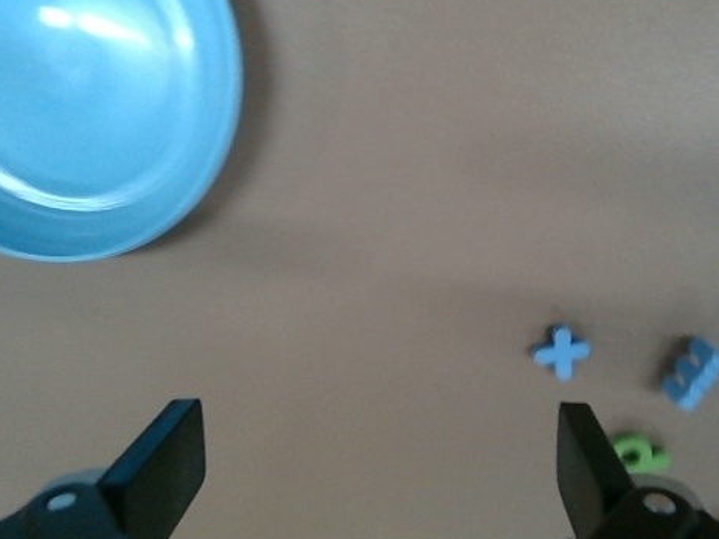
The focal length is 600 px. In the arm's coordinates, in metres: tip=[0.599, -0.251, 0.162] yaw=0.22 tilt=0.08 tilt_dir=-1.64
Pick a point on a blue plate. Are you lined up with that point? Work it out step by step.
Blue plate: pixel (79, 50)
Where the gripper would land: (406, 272)
Gap right in the picture ≈ -0.163 m
Gap up in the picture ≈ 0.123 m
Picture right, in the arm's axes = (cos(yaw), sin(yaw)) = (cos(0.22), sin(0.22)) = (0.976, 0.218)
Picture up, in the arm's axes = (-sin(yaw), cos(yaw)) = (-0.218, 0.976)
Move = gap right × picture right + gap up × picture up = -0.163 × (0.976, 0.218) + 0.123 × (-0.218, 0.976) = (-0.186, 0.085) m
New position = tip + move = (0.599, -0.251) + (-0.186, 0.085) = (0.413, -0.166) m
Distance to move = √((-0.186)² + 0.085²) = 0.205 m
Lined up (within 0.02 m)? 0.205 ≥ 0.02, so no
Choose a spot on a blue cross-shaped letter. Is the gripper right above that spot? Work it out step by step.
Blue cross-shaped letter: pixel (562, 350)
Where the gripper would land: (406, 272)
Gap right in the picture ≈ 0.085 m
Gap up in the picture ≈ -0.045 m
Picture right, in the arm's axes = (cos(yaw), sin(yaw)) = (cos(0.22), sin(0.22)) = (0.976, 0.218)
Picture up, in the arm's axes = (-sin(yaw), cos(yaw)) = (-0.218, 0.976)
Move = gap right × picture right + gap up × picture up = 0.085 × (0.976, 0.218) + (-0.045) × (-0.218, 0.976) = (0.093, -0.025) m
New position = tip + move = (0.599, -0.251) + (0.093, -0.025) = (0.692, -0.276) m
Distance to move = √(0.093² + (-0.025)²) = 0.096 m
Lined up (within 0.02 m)? 0.096 ≥ 0.02, so no
